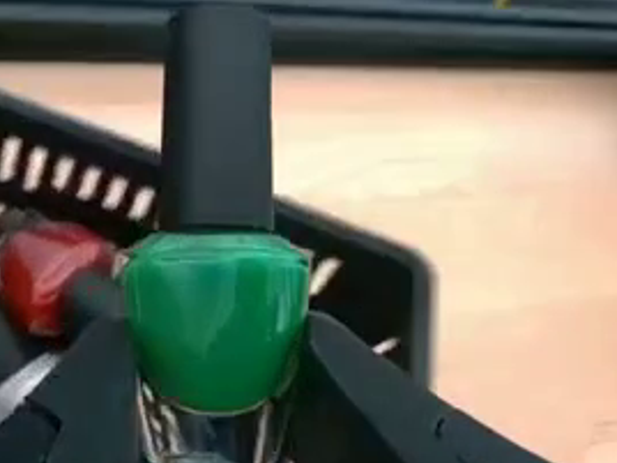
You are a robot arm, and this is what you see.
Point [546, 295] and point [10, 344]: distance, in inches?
7.6 inches or so.

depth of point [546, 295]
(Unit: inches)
The depth is 11.0 inches.

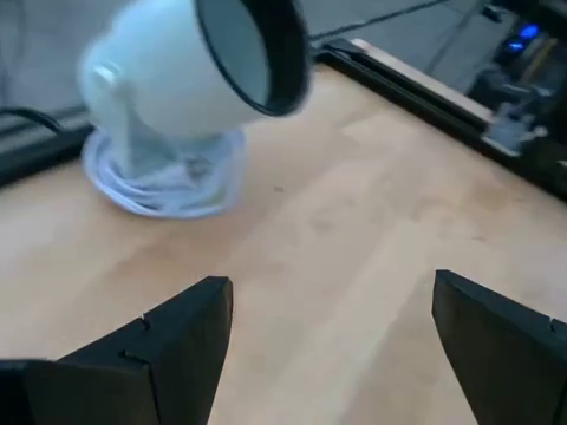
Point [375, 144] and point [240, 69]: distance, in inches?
9.4 inches or so.

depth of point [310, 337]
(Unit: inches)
The depth is 11.0 inches.

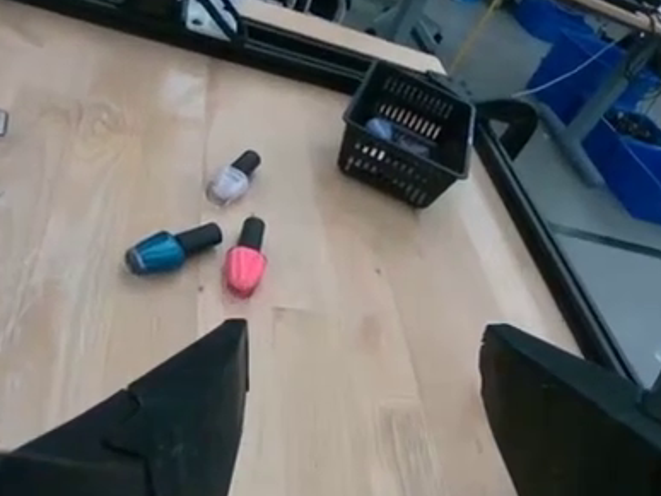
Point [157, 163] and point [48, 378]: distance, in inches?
7.4 inches or so.

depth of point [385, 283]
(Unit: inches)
The depth is 15.9 inches.

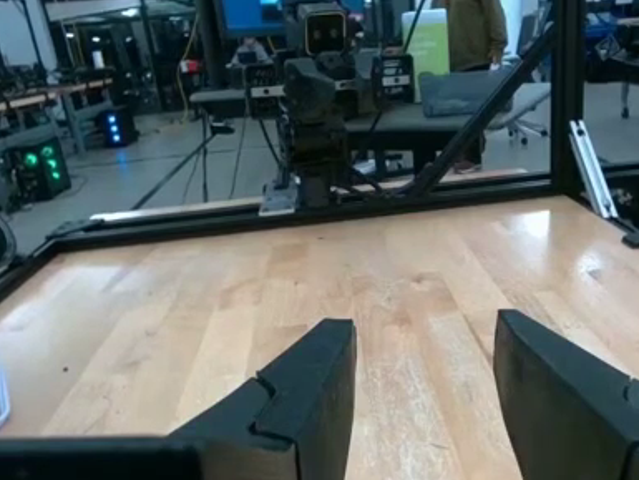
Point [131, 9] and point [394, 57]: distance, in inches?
193.4 inches or so.

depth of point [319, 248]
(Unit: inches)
The depth is 26.2 inches.

